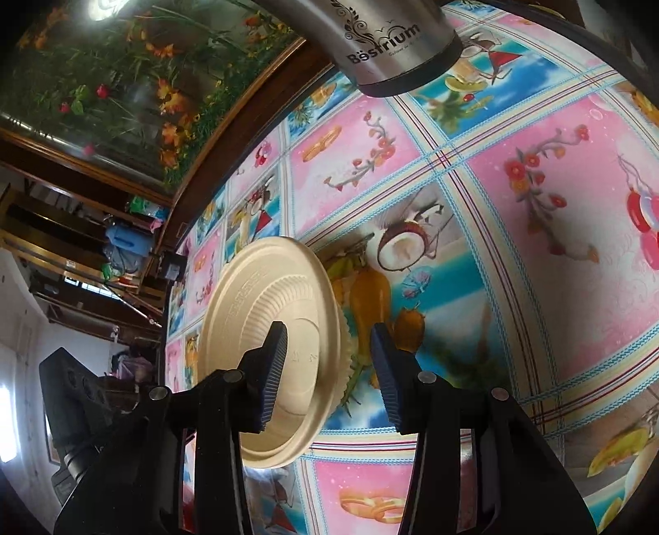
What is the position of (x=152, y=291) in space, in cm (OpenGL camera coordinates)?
(-150.1, -19.6, -182.8)

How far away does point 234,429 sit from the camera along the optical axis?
0.059m

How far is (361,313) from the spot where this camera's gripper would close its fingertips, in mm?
29

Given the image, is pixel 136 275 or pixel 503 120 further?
pixel 136 275

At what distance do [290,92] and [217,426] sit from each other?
1066 mm

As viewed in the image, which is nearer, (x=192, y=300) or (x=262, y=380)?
(x=262, y=380)

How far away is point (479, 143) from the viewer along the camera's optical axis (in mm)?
118

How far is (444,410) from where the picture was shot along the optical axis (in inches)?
2.40

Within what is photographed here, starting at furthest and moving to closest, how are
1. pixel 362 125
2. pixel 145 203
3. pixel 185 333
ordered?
pixel 145 203 > pixel 185 333 > pixel 362 125

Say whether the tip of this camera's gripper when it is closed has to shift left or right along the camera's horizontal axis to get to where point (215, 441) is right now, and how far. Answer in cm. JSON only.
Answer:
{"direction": "left", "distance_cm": 3.0}

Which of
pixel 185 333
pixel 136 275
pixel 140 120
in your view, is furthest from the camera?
pixel 136 275

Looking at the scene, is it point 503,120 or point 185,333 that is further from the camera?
point 185,333

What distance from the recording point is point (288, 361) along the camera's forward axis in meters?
0.176

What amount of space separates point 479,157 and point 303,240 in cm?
14.6

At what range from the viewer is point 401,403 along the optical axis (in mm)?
69

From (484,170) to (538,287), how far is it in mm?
71

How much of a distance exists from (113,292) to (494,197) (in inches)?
98.62

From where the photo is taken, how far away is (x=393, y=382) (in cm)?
7.8

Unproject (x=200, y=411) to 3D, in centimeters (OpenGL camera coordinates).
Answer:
(-3.7, -4.2, -6.0)

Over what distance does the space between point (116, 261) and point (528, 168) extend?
205.4cm

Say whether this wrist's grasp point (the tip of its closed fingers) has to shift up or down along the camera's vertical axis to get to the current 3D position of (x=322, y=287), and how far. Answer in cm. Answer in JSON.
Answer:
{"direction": "up", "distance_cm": 2.8}

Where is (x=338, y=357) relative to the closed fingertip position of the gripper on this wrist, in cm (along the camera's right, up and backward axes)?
(0.4, 0.2, 3.3)

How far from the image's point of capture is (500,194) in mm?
105

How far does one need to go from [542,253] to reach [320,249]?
0.485ft

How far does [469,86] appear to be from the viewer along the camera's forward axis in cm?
12.9

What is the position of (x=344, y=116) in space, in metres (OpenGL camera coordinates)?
(0.018, 0.154, -0.223)

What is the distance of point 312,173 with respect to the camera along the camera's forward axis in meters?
0.229
